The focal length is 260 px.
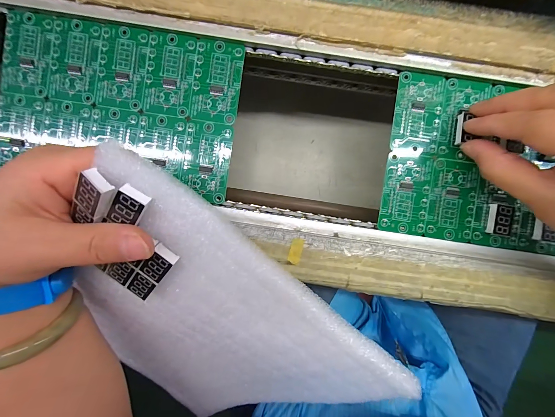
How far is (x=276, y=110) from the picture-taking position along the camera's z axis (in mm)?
305

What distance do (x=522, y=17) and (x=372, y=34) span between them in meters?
0.111

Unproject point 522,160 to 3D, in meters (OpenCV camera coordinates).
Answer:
(0.153, -0.030, 0.163)

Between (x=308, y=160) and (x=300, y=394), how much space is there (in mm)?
226

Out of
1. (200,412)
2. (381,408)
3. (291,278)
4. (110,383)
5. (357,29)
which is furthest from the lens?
(200,412)

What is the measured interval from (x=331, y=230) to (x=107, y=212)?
144 mm

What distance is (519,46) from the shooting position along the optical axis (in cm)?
19.2

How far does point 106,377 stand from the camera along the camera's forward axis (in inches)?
9.02

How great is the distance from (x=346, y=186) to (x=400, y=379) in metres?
0.200

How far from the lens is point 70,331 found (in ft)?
0.628

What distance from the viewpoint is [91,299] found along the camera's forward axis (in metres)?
0.241

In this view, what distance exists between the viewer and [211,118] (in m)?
0.199

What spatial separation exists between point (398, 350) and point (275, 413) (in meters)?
0.179

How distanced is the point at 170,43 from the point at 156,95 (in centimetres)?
4.1

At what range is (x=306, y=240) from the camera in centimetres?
19.2

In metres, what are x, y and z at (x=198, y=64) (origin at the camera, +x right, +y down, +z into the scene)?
(-0.061, -0.111, 0.196)

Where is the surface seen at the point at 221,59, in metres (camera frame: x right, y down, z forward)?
(-0.043, -0.114, 0.196)

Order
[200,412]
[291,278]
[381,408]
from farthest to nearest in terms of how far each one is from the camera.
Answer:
[200,412], [381,408], [291,278]

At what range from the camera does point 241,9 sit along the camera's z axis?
186 millimetres

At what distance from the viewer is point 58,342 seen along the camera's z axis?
7.27 inches

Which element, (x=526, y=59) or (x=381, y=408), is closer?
(x=526, y=59)

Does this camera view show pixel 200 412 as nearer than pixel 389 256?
No
